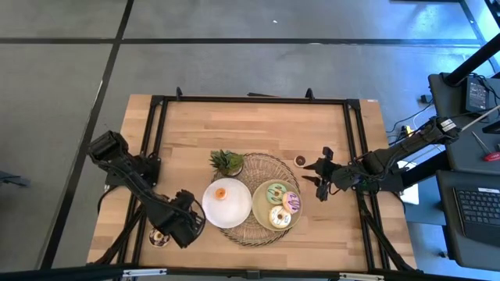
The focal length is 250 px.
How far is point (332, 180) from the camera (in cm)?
82.6
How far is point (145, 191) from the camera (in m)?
0.672
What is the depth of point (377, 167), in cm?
73.4
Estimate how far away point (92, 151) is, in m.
0.657
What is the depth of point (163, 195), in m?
0.882
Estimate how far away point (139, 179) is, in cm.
66.3
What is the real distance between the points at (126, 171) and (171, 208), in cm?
15.9
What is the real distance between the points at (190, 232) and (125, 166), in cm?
27.6
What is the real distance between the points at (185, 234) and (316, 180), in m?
0.454
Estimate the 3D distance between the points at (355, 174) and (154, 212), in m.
0.569
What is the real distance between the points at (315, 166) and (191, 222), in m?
0.474
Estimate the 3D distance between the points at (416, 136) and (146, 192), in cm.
78.5
